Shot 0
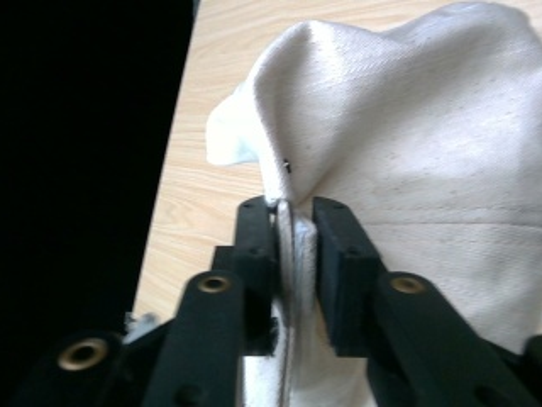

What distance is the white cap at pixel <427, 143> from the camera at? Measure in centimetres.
16.3 cm
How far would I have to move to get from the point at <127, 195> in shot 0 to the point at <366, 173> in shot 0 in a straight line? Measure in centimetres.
117.4 cm
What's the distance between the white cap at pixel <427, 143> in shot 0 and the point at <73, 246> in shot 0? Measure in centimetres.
115.2 cm
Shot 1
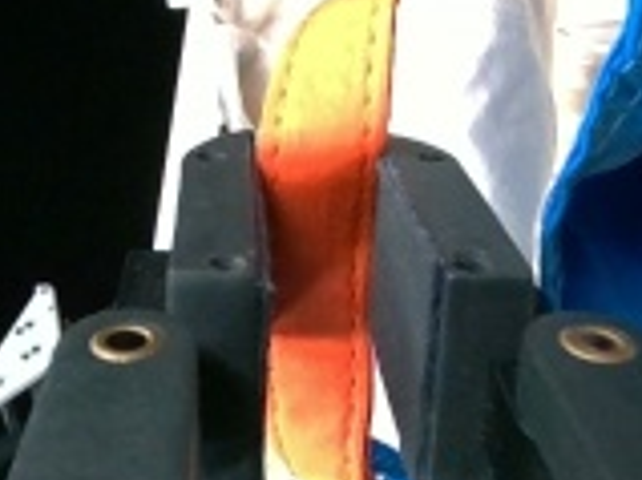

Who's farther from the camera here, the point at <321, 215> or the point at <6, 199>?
The point at <6, 199>
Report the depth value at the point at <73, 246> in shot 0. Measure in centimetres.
109.0 cm
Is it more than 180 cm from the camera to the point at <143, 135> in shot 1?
No
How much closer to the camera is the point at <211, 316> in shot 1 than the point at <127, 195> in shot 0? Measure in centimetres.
113.8 cm
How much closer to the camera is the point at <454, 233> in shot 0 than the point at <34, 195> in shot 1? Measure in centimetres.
117.7 cm
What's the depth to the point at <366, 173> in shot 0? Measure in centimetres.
16.4 cm
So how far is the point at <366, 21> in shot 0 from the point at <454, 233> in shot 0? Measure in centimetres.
29.7 cm
